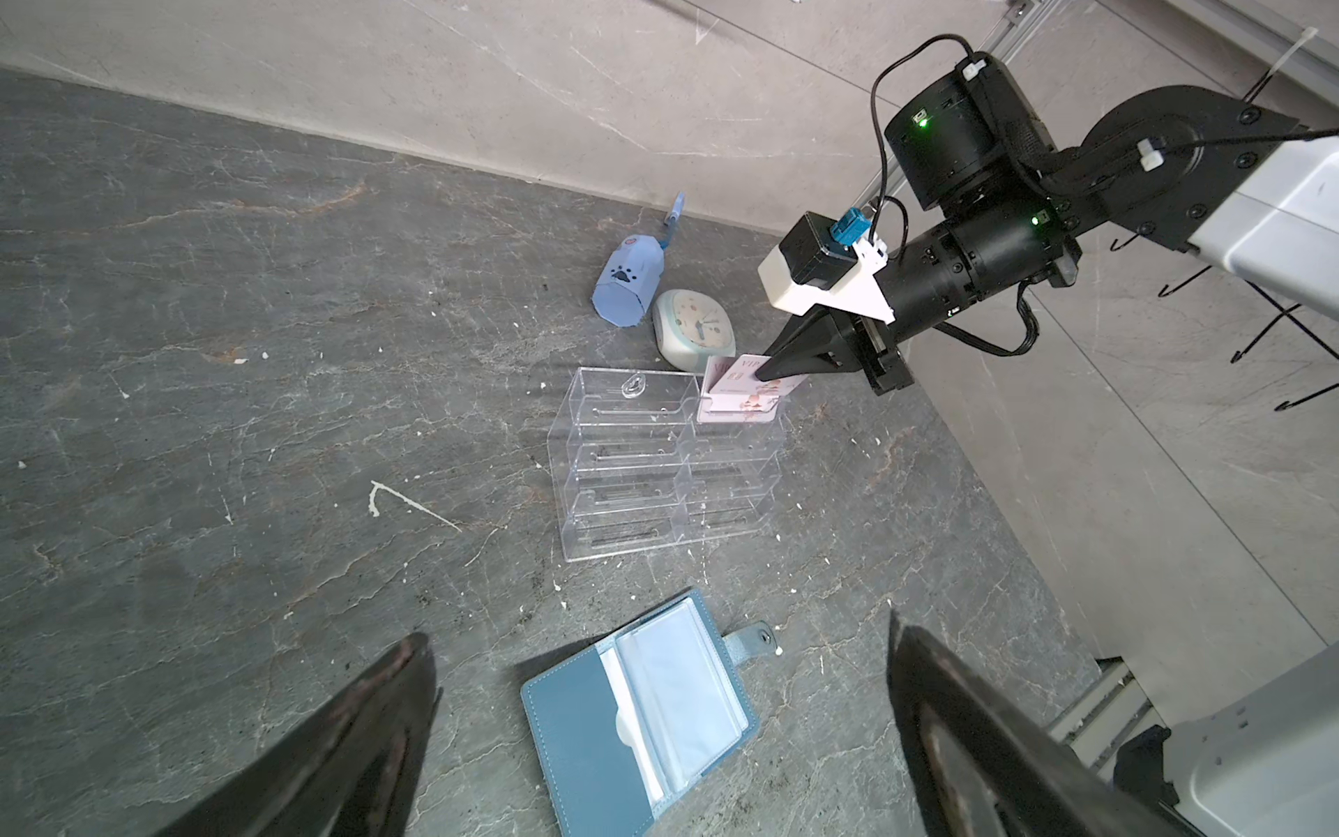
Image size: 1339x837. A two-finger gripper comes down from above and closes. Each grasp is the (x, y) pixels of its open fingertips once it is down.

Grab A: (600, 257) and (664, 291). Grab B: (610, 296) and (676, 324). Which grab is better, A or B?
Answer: A

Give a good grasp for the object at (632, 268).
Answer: [[598, 262], [660, 298]]

